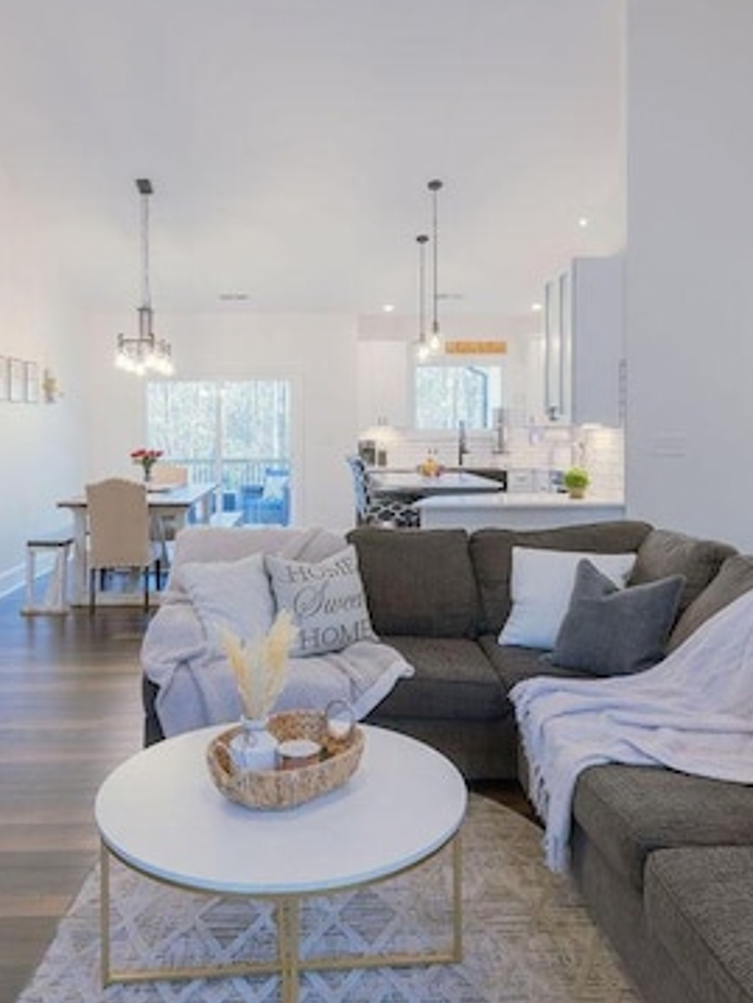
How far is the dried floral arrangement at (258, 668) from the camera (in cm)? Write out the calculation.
Edge pixels: (288, 613), (244, 720)
Real size ≈ 27.4 cm
Size in pixels = √((288 - 244)² + (720 - 613)²) = 116 px
Focal length ≈ 820 px
Depth = focal length · real size / size in pixels = 820 · 27.4 / 116 = 193.7 cm
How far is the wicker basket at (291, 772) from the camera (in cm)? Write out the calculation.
Edge pixels: (210, 780), (365, 740)
Real size ≈ 35.1 cm
Size in pixels = √((365 - 210)² + (780 - 740)²) = 160 px
Depth = focal length · real size / size in pixels = 820 · 35.1 / 160 = 179.9 cm
